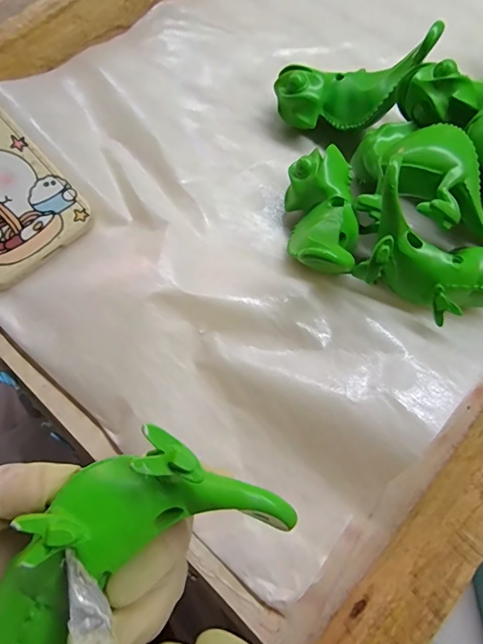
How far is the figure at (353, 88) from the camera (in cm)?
25.4
